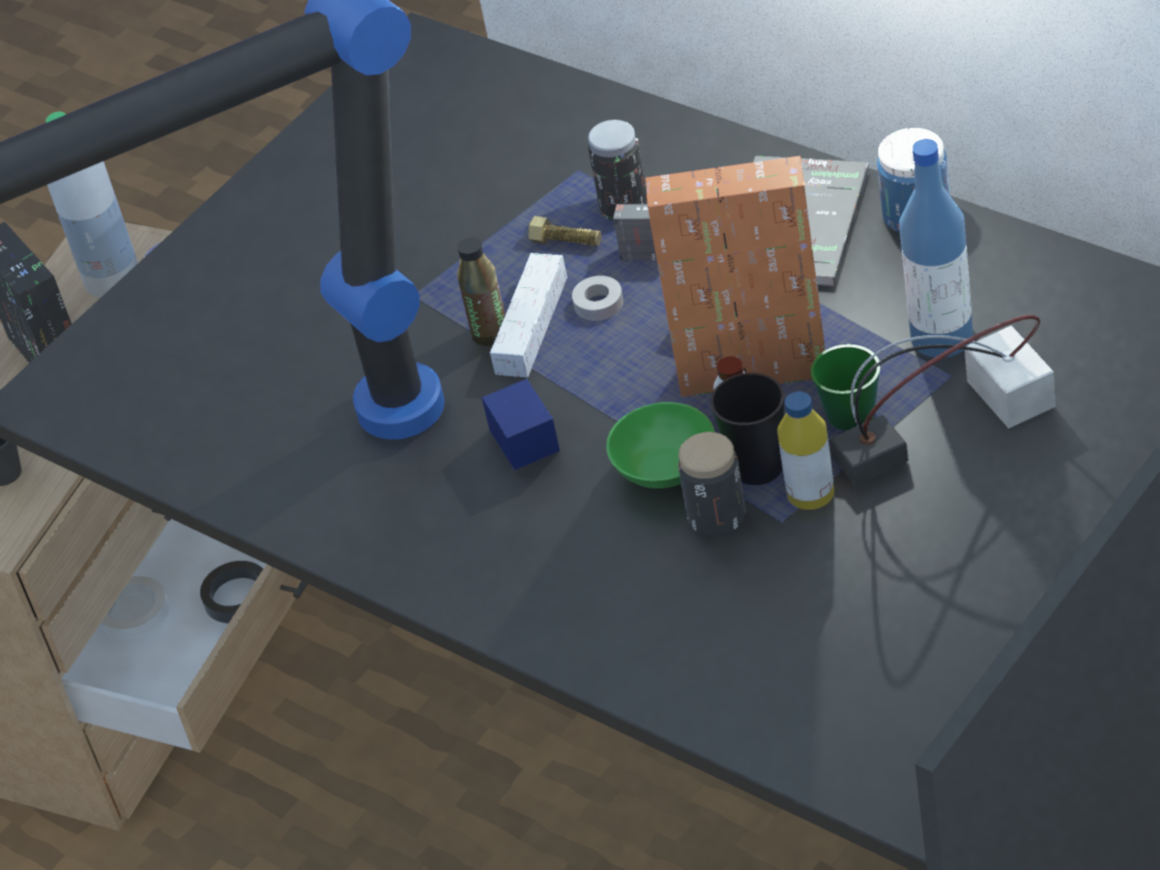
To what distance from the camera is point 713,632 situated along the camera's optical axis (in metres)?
3.354

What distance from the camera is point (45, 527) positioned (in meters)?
4.148

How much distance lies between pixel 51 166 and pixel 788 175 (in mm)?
831

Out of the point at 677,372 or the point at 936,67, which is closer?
the point at 677,372

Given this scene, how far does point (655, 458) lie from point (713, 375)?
0.131m

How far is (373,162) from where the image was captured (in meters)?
3.398

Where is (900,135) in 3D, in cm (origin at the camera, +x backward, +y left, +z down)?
(-373.6, -40.1, -37.4)

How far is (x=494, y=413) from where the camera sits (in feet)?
11.725

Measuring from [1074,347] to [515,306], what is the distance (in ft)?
2.266

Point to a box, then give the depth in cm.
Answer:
(520, 424), 355.3 cm

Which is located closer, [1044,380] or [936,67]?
[1044,380]

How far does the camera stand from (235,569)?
447.4 cm

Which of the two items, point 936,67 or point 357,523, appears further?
point 936,67

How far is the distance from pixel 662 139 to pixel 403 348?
1.908 feet

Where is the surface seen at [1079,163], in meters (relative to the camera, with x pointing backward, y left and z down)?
(-3.860, -0.645, -0.351)

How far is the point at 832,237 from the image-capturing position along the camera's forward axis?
3.762 meters

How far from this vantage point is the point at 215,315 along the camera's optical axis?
152.01 inches

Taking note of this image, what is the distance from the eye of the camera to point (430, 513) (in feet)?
11.652
